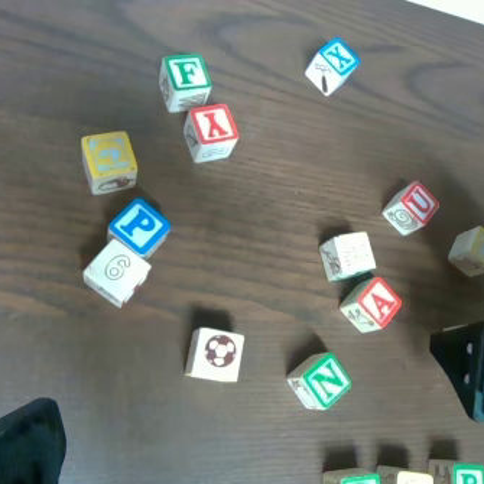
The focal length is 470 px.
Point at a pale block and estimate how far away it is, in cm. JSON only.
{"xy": [217, 346], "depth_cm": 30.4}
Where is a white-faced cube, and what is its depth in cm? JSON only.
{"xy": [117, 269], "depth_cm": 29.4}
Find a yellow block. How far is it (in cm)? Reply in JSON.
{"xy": [107, 152], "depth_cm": 31.1}
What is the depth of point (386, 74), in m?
0.465
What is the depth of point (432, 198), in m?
0.403
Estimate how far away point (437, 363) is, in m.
0.398
